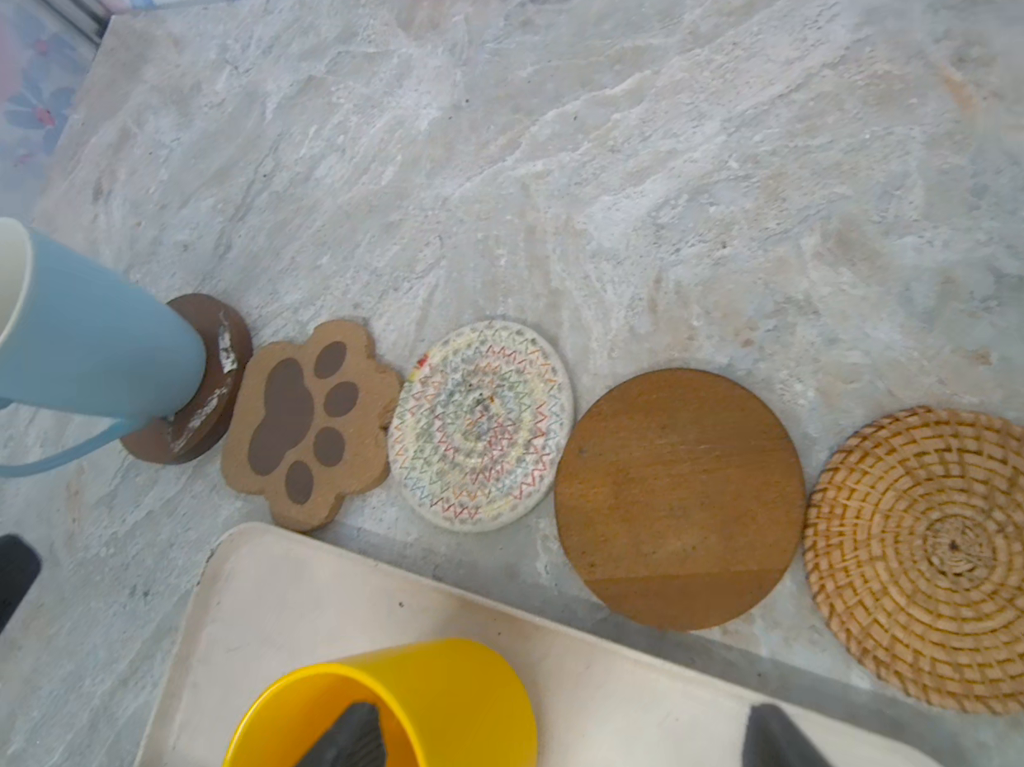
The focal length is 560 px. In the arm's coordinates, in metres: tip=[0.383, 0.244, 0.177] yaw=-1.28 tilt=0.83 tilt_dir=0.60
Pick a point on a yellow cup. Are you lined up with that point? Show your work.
Yellow cup: at (463, 694)
Where the gripper would land, going straight down: (668, 658)
Gap right in the image ~ -0.068 m
Gap up in the image ~ -0.009 m
Image right, in the arm's axes = (cos(yaw), sin(yaw)) = (cos(-1.28), sin(-1.28)) = (0.287, -0.958)
Image up, in the arm's axes = (-sin(yaw), cos(yaw)) = (0.958, 0.287)
Move = gap right * image right + gap up * image up = -0.068 * (0.287, -0.958) + (-0.009) * (0.958, 0.287) = (-0.028, 0.063) m
Goal = tip + move = (0.383, 0.244) + (-0.028, 0.063) = (0.355, 0.307) m
Distance to move = sqrt((-0.028)**2 + 0.063**2) = 0.069 m
Lined up (within 0.02 m)? 0.069 >= 0.02, so no
